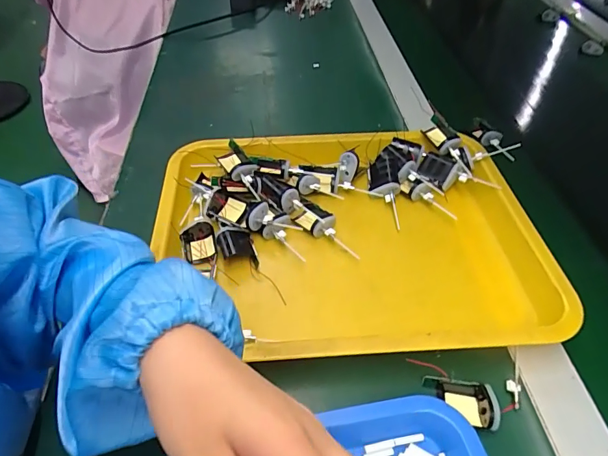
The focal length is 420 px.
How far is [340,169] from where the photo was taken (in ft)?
1.63

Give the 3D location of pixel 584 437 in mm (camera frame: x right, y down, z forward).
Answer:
(213, 160, 331)

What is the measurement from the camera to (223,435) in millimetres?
170

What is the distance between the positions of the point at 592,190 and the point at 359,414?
1163 mm

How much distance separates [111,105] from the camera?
3.561 feet

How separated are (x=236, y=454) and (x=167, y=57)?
2.742ft

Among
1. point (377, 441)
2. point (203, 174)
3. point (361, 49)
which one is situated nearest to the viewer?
point (377, 441)

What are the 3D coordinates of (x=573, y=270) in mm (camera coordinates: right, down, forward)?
(737, 117, 1191)

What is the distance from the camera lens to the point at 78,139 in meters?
1.19

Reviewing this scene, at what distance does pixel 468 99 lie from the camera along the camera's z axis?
1.32 meters

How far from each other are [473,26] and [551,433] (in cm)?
132.0

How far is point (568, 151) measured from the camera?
115.9 cm

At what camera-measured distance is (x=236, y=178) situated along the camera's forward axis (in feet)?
1.63

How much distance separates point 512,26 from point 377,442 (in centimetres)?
124.0

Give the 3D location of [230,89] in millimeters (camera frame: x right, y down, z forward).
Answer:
(-124, -232, 704)

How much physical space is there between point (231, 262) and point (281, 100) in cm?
49.4

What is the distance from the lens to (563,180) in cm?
119.1

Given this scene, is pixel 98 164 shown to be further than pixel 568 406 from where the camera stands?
Yes

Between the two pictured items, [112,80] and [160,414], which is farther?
[112,80]

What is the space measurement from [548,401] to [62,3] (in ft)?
3.74

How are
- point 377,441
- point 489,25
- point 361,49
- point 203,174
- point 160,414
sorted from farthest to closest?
point 489,25 > point 361,49 > point 203,174 > point 377,441 > point 160,414

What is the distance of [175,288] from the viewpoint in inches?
8.41

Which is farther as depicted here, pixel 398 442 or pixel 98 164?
pixel 98 164
